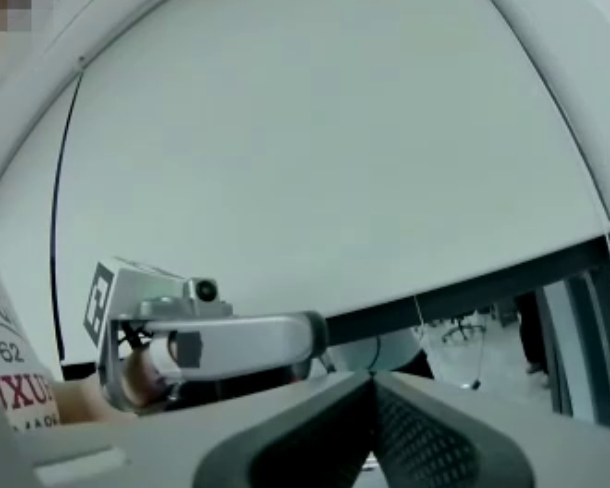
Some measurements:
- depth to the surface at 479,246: 0.395m
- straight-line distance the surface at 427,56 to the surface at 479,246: 0.408m
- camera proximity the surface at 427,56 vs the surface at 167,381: the surface at 167,381
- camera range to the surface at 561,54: 0.285m
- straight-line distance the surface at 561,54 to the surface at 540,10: 0.091m
